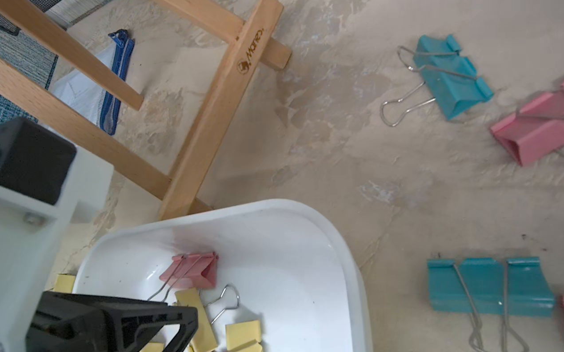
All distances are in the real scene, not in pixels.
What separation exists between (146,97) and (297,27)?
0.727 ft

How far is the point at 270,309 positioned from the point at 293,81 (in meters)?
0.187

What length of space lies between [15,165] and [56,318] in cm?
6.5

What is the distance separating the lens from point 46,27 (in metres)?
0.250

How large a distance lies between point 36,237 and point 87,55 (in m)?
0.240

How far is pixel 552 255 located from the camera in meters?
0.162

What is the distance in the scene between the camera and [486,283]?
0.157 metres

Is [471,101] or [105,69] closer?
[471,101]

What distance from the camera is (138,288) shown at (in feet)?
0.936

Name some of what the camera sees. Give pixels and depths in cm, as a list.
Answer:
- shallow white box (362, 309): 13.6 cm

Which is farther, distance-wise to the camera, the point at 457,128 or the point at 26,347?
the point at 457,128

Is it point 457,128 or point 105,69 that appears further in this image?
point 105,69

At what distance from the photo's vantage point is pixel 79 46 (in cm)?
28.6

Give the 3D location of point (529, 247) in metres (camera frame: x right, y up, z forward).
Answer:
(0.132, -0.037, 0.167)

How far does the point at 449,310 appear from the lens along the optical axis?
16.7cm

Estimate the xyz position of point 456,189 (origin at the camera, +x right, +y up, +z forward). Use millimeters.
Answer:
(107, -9, 193)

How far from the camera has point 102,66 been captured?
31.9 centimetres

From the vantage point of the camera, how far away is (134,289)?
283mm
